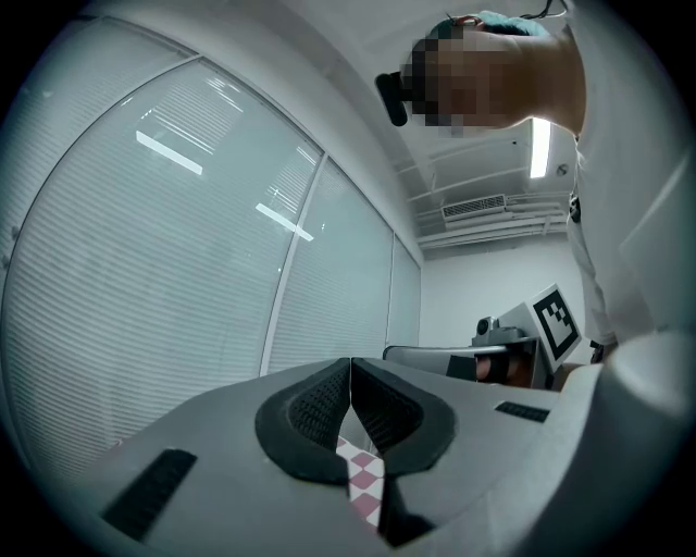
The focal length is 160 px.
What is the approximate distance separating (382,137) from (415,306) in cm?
228.4

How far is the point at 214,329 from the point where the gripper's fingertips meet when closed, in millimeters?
619

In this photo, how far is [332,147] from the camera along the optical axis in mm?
1045

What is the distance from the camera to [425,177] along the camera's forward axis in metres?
1.956

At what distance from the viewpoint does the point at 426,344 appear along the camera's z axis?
6.841 feet

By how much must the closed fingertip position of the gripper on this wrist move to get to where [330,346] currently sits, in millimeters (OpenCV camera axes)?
(-116, 340, 777)

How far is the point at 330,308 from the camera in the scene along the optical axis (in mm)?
920

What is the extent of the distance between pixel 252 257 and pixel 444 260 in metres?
2.669

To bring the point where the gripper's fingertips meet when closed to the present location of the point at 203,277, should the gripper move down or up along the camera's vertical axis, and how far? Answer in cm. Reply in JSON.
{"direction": "up", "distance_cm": 5.1}

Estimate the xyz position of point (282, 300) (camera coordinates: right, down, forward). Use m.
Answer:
(-0.298, 0.105, 0.697)

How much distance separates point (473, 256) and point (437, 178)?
50.95 inches

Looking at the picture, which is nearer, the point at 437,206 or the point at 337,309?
the point at 337,309

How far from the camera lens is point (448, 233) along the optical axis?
7.195 feet

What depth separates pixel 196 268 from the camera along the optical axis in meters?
0.441

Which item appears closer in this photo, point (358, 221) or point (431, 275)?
point (358, 221)

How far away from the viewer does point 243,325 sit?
0.555 metres

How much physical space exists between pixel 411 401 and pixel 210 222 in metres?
0.730

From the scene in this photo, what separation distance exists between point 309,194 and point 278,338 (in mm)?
779

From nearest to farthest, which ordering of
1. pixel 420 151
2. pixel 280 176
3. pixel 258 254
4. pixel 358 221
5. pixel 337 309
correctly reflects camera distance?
pixel 258 254
pixel 280 176
pixel 337 309
pixel 358 221
pixel 420 151

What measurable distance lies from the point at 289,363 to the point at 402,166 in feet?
8.621

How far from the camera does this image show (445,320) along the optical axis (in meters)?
2.089

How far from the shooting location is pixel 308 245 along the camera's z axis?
842mm

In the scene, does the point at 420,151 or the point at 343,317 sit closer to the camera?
the point at 343,317

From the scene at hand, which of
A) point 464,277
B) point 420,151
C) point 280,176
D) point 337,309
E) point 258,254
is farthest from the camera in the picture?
point 464,277

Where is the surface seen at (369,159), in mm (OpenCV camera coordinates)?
(210, -1230, 1485)

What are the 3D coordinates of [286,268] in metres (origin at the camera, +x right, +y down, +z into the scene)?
(-0.288, -0.043, 0.727)

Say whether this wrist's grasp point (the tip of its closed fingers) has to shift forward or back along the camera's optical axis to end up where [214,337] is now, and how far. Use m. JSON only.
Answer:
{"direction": "forward", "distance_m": 0.357}
